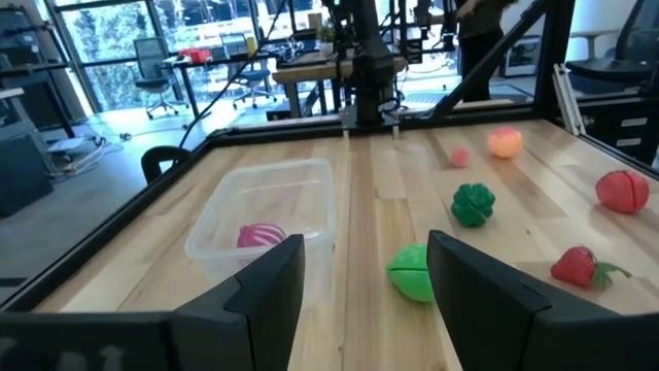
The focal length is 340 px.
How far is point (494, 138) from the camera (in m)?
0.54
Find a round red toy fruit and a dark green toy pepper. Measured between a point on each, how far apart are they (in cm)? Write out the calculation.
Round red toy fruit: pixel (621, 187), depth ≈ 37.0 cm
Dark green toy pepper: pixel (475, 199), depth ≈ 37.1 cm
Gap across the image ≈ 16.5 cm
Depth gap = 37.1 - 37.0 = 0.1 cm
Distance = sqrt(gap across the image^2 + depth gap^2) = sqrt(16.5^2 + 0.1^2) = 16.5 cm
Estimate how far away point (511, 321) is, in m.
0.06
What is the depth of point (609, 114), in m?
0.67
